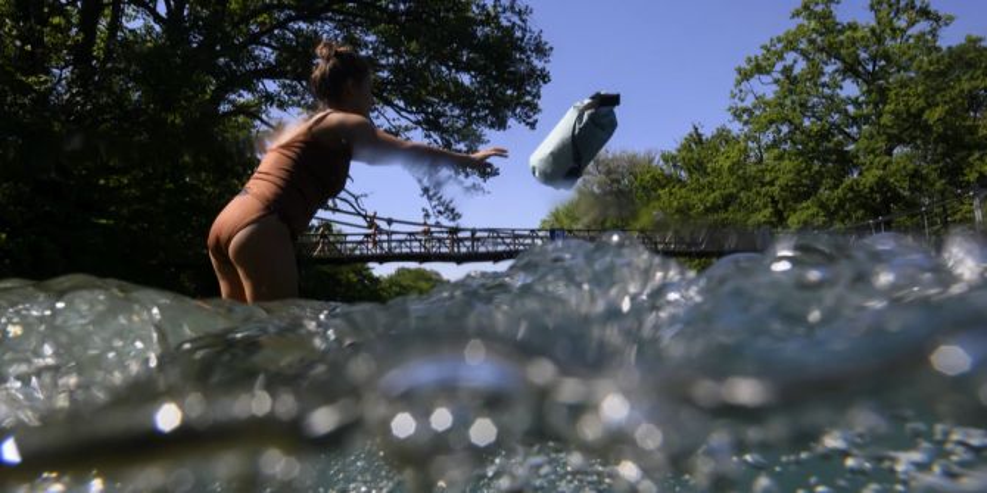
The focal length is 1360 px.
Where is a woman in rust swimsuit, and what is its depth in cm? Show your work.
Pixel: (308, 180)
Opposite edges: (220, 289), (370, 74)
Apparent size = sqrt((370 - 220)^2 + (289 - 74)^2) = 262 px
Actual size: about 91.7 cm
Depth = focal length * actual size / apparent size = 1360 * 91.7 / 262 = 476.0 cm
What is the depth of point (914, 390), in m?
2.417
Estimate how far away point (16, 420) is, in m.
2.701
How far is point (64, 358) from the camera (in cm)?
281.2
